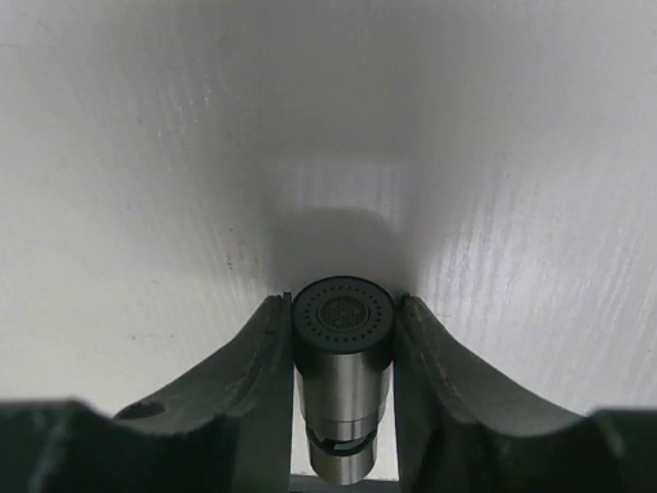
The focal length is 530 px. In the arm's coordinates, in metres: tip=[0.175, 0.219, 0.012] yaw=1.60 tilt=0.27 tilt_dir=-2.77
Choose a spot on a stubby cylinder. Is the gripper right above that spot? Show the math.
Stubby cylinder: at (342, 313)
Going straight down, the gripper lands at: (346, 306)
Offset right in the picture ~ 0.000 m
Offset up in the picture ~ 0.008 m
Picture right, in the arm's axes = (cos(yaw), sin(yaw)) = (cos(1.60), sin(1.60)) = (-0.029, 1.000)
Picture up, in the arm's axes = (-sin(yaw), cos(yaw)) = (-1.000, -0.029)
Move = offset right * picture right + offset up * picture up = 0.000 * (-0.029, 1.000) + 0.008 * (-1.000, -0.029) = (-0.008, 0.000) m
Target = tip + move = (0.175, 0.219) + (-0.008, 0.000) = (0.167, 0.219) m
Length of the move = sqrt((-0.008)**2 + 0.000**2) = 0.008 m
Lined up (within 0.02 m)? 0.008 < 0.02, so yes
